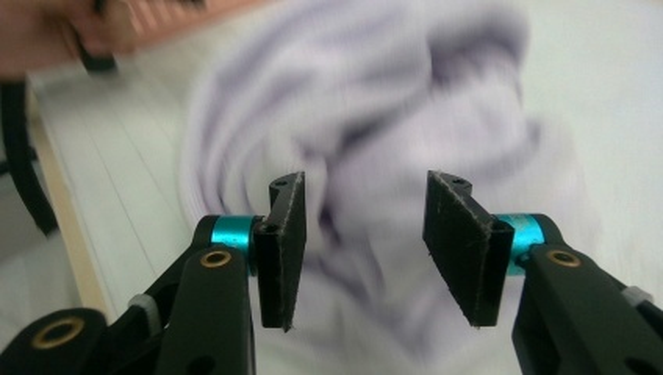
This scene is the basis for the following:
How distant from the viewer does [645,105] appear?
0.242 meters

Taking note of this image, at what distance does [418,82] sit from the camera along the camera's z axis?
0.287 m

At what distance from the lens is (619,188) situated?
0.199 metres

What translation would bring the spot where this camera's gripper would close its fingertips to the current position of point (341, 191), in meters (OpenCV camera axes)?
(-0.002, -0.006, 0.105)

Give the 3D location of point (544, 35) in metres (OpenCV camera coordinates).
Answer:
(0.202, -0.144, 0.316)

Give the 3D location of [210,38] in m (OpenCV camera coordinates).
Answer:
(-0.133, -0.167, 0.375)

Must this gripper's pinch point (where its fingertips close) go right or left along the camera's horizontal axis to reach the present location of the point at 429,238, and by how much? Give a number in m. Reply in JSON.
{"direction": "right", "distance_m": 0.024}

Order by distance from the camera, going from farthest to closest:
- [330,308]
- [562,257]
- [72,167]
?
1. [72,167]
2. [330,308]
3. [562,257]

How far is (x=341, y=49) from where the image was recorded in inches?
13.32

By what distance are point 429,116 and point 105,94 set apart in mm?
298

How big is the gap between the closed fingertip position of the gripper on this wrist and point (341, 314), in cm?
7.7

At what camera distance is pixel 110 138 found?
27.8 cm

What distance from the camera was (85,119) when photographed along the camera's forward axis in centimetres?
29.8

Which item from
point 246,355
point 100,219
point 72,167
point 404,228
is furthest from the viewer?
point 72,167

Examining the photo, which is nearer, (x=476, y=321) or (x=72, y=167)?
(x=476, y=321)

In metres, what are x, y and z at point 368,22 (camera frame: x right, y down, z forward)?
(0.042, -0.181, 0.370)

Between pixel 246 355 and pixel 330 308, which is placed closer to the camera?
pixel 246 355

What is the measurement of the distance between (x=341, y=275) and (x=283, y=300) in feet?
0.343

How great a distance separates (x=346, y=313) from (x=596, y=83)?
264mm

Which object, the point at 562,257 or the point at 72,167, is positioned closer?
the point at 562,257

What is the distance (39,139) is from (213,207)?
188 millimetres

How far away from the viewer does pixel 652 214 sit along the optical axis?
0.610 feet

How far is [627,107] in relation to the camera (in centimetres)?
24.2

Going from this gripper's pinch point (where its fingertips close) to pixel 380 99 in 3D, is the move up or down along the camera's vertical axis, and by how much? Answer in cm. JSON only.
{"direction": "up", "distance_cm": 8.1}

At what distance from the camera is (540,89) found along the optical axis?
265 millimetres

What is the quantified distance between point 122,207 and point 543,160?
280mm

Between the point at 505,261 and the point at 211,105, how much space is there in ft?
0.903
